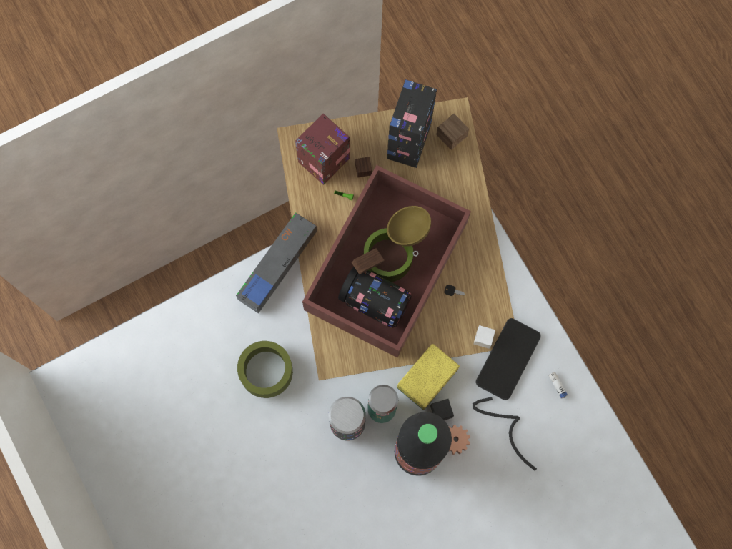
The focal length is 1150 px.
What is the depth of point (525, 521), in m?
2.107
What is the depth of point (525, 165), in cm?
314.0
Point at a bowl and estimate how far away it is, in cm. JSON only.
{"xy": [409, 226], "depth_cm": 218.2}
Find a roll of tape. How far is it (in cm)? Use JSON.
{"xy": [255, 351], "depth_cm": 214.9}
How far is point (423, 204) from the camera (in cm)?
224.7
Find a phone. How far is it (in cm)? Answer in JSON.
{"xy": [508, 359], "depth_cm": 217.0}
